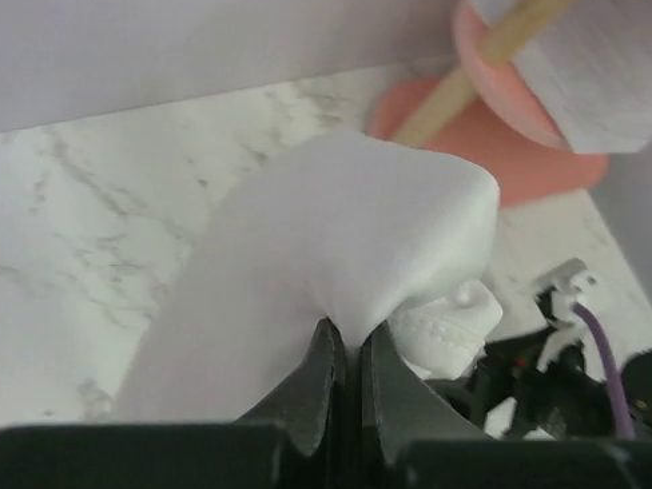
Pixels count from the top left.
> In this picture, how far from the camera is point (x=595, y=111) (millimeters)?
459 mm.
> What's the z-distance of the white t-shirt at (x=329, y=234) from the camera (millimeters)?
145 mm.
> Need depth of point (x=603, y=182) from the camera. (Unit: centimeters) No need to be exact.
77 cm.
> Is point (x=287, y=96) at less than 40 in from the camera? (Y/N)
Y.
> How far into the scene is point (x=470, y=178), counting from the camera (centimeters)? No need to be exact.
14 cm.
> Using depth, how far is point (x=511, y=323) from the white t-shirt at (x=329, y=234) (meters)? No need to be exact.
0.51 m.
